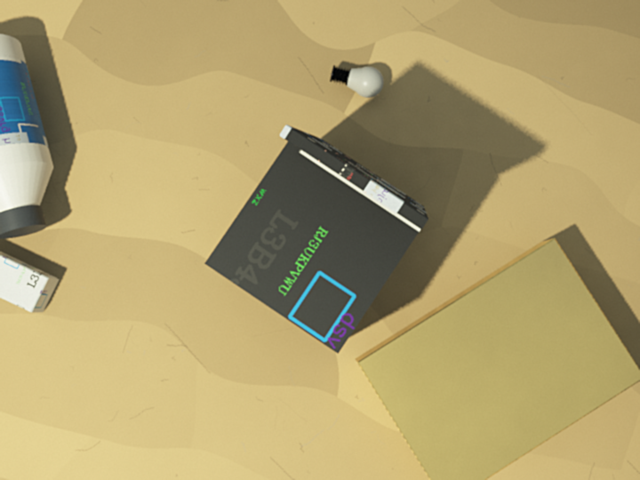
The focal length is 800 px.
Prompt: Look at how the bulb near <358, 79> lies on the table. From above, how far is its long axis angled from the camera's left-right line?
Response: 14 degrees

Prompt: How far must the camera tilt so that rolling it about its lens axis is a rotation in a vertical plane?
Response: 85 degrees

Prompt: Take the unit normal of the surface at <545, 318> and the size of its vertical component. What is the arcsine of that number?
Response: 90 degrees

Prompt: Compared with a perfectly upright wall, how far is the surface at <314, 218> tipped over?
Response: 90 degrees

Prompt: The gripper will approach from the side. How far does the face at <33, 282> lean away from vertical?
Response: 90 degrees

